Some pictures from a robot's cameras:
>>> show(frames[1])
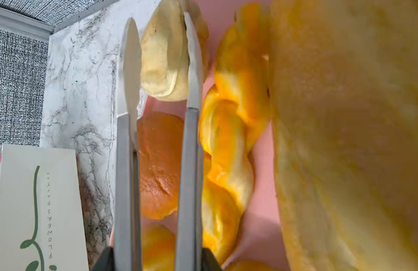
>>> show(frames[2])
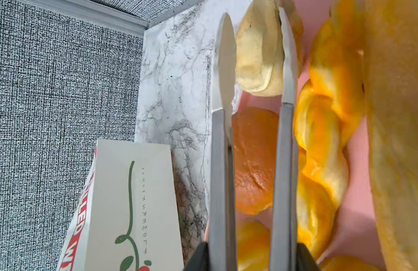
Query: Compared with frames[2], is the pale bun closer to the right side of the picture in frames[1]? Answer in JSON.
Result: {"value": "no"}
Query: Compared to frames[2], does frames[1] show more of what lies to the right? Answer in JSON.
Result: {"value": "yes"}
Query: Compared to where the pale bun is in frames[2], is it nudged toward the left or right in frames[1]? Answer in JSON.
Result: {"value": "left"}
